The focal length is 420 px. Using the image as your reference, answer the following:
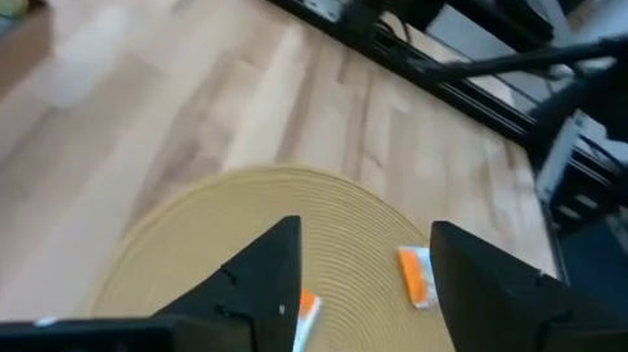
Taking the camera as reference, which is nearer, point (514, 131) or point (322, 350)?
point (322, 350)

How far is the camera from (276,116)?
0.46 metres

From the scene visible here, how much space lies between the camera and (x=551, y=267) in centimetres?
53.6

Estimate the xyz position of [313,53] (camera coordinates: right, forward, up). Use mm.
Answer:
(0, 564, 167)

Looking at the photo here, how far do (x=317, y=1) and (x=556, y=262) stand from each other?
0.50 meters

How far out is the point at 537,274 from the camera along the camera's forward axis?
2.90 inches

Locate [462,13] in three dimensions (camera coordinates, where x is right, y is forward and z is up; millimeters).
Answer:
(328, 891, 359)

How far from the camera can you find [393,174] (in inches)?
19.61

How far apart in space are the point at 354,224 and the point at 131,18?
0.32 m

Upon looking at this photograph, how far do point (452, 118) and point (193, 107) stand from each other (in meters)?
0.40

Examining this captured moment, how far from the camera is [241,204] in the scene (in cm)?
37.5

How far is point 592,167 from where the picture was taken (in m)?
0.72

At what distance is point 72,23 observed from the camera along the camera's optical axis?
407mm

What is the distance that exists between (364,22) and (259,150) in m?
0.29

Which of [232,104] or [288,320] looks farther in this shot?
[232,104]

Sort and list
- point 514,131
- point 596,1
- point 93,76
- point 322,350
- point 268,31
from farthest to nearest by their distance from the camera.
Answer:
point 596,1
point 514,131
point 268,31
point 93,76
point 322,350

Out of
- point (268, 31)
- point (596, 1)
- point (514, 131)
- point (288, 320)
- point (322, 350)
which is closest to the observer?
point (288, 320)

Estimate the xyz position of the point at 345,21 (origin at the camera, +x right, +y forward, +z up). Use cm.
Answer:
(4.6, 59.5, 22.4)

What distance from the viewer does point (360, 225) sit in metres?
0.42

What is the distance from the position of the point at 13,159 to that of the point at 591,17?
4.55 m

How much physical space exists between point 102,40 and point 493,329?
1.457 feet

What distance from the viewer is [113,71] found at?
1.306 feet

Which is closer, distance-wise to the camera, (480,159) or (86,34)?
(86,34)
